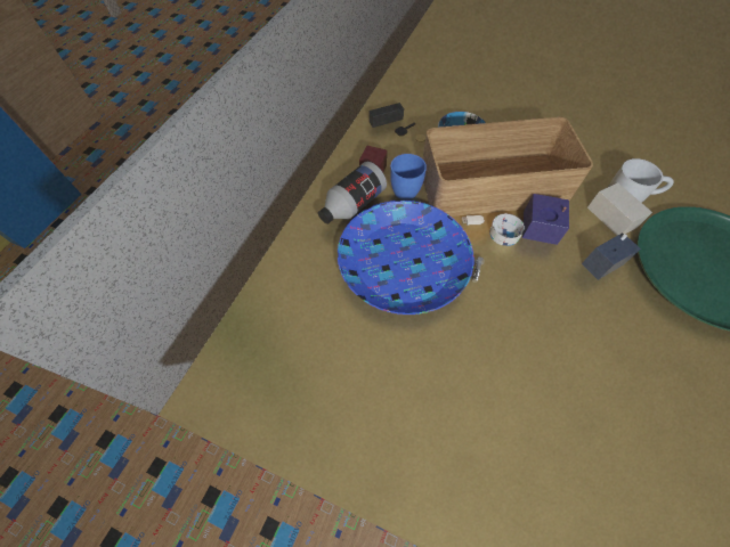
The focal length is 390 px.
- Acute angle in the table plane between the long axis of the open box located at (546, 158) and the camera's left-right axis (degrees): 7
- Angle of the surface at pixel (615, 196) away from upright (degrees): 89
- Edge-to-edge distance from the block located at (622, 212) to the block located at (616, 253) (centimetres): 4
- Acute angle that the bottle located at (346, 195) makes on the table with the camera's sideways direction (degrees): 47
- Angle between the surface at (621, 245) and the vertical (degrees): 88
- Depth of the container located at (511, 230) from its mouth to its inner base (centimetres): 2
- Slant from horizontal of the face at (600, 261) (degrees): 89
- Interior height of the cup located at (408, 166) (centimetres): 7
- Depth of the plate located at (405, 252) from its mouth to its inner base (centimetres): 3
